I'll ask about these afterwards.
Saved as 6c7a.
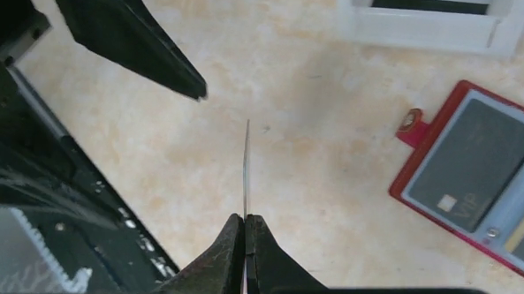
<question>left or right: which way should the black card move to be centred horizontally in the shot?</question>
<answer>left</answer>
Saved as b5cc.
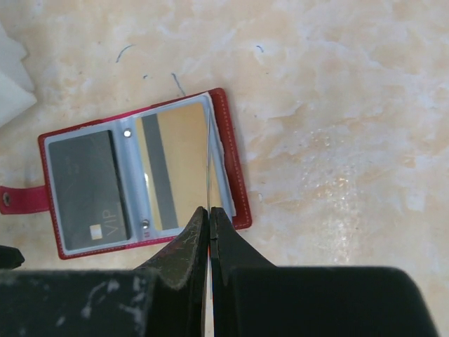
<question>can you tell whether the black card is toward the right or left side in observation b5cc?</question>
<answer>left</answer>
